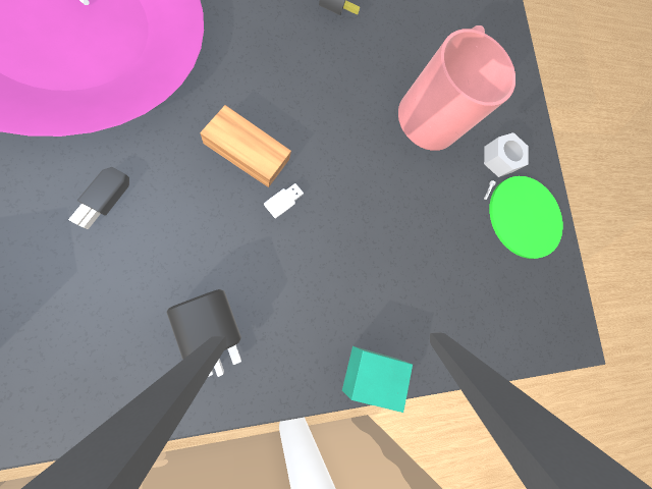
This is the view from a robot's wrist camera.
### How far is the coaster located at (526, 217) from where the picture was taken? Report lengths in mm. Tell me briefly.
Around 327 mm.

### what is distance of the plug located at (205, 324) to the camera
Report lengths in mm. Tell me briefly.
Close to 207 mm.

### The bolt located at (489, 189) — depth? Report lengths in mm. Tell me briefly.
Its depth is about 323 mm.

### Between the block located at (377, 379) and point (555, 123), which is nearer the lens? Tell me briefly.
The block located at (377, 379) is nearer the lens.

### Give an estimate of the distance between the plug located at (205, 324) and point (463, 42). Report lengths in mm. Tell me briefly.
It's about 322 mm.

### In this photo, does the USB stick located at (283, 200) lie less than 100 mm from the point the shot was taken from? Reply YES or NO.
NO.

### the mug located at (442, 103) further than 500 mm from cam
Reply YES or NO.
NO.

### is the camera less than 100 mm away from point (463, 42)
Reply YES or NO.
NO.

